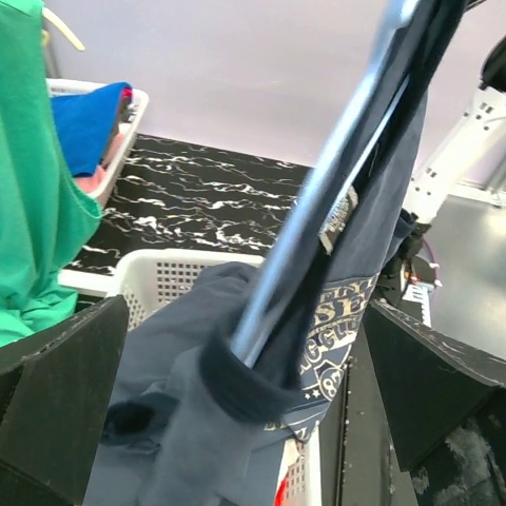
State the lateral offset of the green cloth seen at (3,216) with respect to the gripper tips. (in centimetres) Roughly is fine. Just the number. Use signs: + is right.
-29
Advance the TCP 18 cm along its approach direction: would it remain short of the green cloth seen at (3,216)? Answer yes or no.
Yes.
